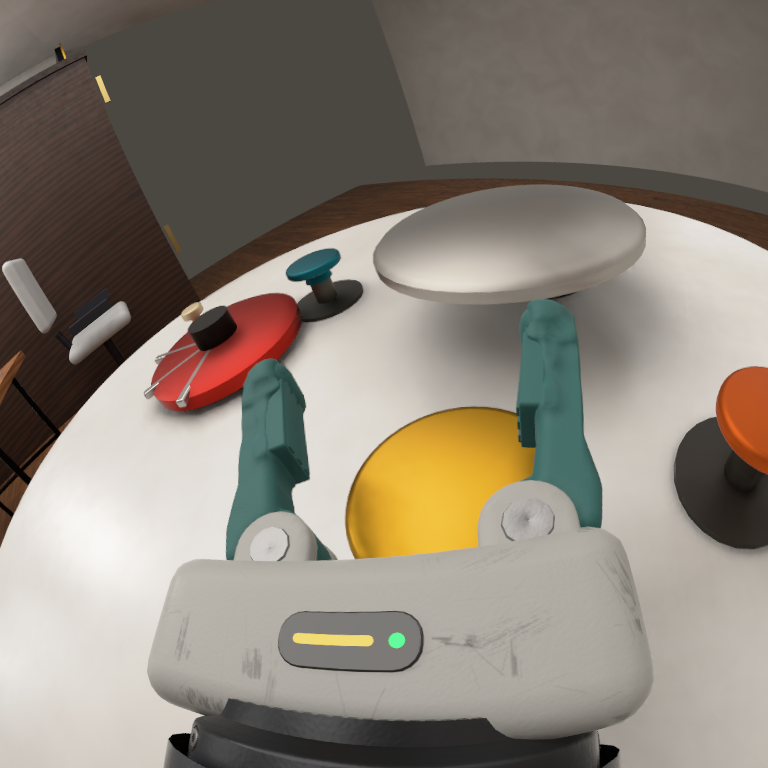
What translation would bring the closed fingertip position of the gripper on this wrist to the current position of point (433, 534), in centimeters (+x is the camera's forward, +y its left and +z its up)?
(-1.7, -0.8, -5.2)

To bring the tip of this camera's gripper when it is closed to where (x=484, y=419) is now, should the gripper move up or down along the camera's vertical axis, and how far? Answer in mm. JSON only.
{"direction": "down", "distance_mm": 21}

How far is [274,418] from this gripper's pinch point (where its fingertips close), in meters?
0.045

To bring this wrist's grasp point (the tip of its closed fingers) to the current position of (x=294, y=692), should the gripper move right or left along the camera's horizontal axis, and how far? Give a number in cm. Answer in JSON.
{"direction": "left", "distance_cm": 1.7}

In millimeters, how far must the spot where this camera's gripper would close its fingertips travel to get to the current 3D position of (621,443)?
179

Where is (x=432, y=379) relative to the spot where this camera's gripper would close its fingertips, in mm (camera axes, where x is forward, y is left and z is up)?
(196, -34, -5)

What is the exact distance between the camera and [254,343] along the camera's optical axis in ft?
1.344

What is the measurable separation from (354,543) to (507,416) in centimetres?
6.7

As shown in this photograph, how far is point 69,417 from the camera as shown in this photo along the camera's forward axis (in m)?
2.424

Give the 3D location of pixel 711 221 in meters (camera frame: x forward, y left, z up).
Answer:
(1.818, -2.221, 1.102)

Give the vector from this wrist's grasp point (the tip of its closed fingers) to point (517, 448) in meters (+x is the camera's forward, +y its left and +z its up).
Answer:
(-0.003, -0.037, -0.030)

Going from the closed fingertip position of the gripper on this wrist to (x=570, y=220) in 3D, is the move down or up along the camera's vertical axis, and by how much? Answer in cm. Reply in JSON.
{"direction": "up", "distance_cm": 12.6}

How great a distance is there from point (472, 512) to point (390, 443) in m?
0.042

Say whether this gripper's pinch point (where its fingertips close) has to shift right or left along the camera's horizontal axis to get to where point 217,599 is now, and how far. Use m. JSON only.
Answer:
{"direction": "left", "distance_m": 0.032}

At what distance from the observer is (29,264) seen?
1.884 metres

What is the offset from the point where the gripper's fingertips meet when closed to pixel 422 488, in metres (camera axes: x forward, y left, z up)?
(-0.003, -0.006, -0.042)

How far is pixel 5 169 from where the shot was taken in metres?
1.488

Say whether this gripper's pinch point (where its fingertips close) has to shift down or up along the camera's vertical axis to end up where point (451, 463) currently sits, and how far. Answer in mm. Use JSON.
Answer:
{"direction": "down", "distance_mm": 35}

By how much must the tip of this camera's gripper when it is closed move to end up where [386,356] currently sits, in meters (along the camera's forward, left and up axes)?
(0.240, 0.004, 0.017)

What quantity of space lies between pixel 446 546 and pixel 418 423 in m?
0.050
